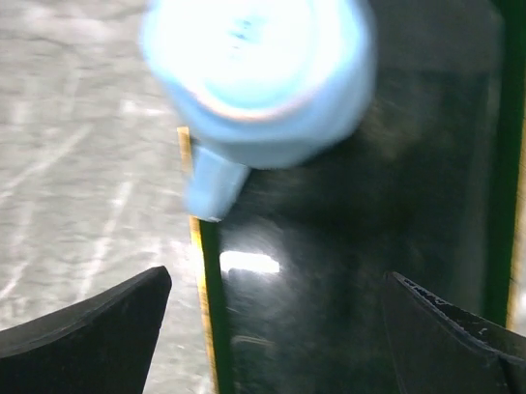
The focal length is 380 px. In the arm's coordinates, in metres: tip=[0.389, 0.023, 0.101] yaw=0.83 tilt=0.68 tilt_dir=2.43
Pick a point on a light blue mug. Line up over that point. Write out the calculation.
Light blue mug: at (269, 79)
Going straight down, the gripper lands at: (283, 235)
Gap right in the image ≈ 0.001 m
Gap up in the image ≈ 0.069 m
Image right, in the arm's axes = (cos(yaw), sin(yaw)) = (cos(0.83), sin(0.83)) = (0.675, 0.738)
Image up, in the arm's axes = (-sin(yaw), cos(yaw)) = (-0.738, 0.675)
Move = gap right * image right + gap up * image up = 0.001 * (0.675, 0.738) + 0.069 * (-0.738, 0.675) = (-0.050, 0.047) m
Target = tip + move = (0.389, 0.023) + (-0.050, 0.047) = (0.339, 0.070) m
Length of the move = sqrt((-0.050)^2 + 0.047^2) = 0.069 m
Lined up before moving (within 0.02 m)? 0.069 >= 0.02, so no
